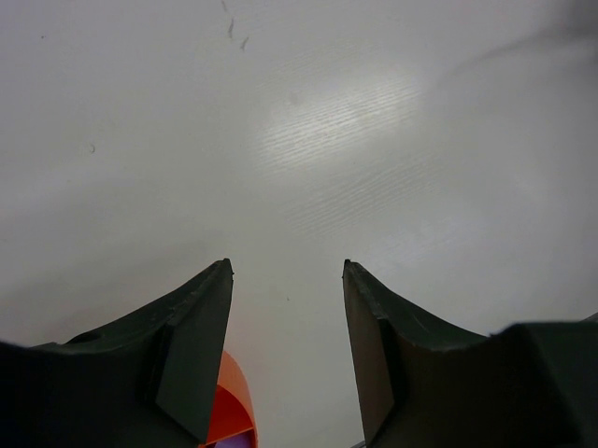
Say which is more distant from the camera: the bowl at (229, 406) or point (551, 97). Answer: Point (551, 97)
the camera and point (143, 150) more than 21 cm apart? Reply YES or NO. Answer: YES
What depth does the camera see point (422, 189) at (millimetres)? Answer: 414 mm
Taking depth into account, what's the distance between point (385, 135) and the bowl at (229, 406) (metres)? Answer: 0.309 m
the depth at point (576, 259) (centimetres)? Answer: 48.3 cm
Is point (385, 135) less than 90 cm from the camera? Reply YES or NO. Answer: YES
